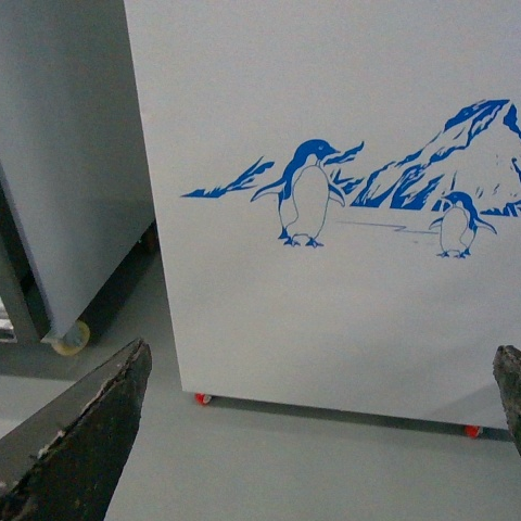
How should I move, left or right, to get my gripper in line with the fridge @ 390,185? Right.
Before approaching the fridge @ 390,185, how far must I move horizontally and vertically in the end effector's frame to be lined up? Right: 9.9 centimeters and down: 7.7 centimeters.
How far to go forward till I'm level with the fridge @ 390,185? Around 34.1 centimeters.
